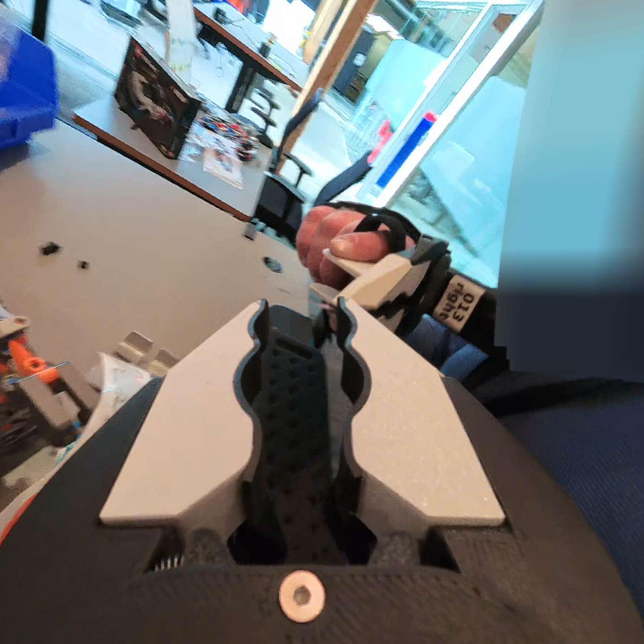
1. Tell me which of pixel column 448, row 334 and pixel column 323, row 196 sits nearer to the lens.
The nearer one is pixel column 448, row 334.
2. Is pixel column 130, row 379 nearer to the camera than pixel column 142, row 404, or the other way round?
Pretty sure it's pixel column 142, row 404.
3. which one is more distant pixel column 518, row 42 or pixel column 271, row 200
The farther one is pixel column 518, row 42.
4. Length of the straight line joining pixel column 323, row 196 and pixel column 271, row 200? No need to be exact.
I get 31 cm.
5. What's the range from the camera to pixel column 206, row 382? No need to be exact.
That's 9 cm.
